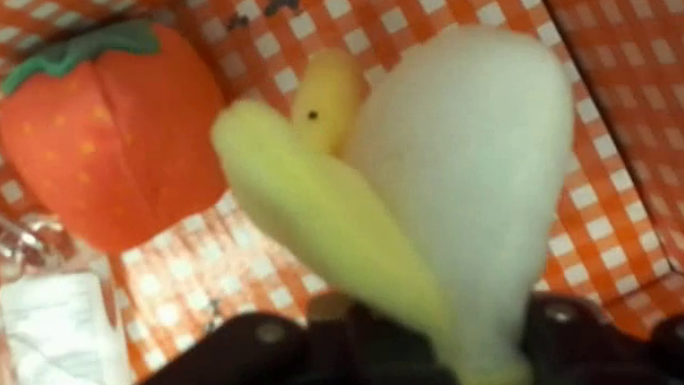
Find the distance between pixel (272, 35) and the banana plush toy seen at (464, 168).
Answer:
It comes to 98 mm.
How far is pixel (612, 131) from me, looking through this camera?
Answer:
I'd say 225 mm.
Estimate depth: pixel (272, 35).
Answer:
That's 220 mm.
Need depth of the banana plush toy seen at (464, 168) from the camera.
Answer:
Roughly 140 mm.
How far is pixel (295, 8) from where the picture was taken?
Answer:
About 218 mm from the camera.
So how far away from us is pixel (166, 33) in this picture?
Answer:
That's 191 mm.
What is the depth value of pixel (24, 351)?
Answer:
About 218 mm.
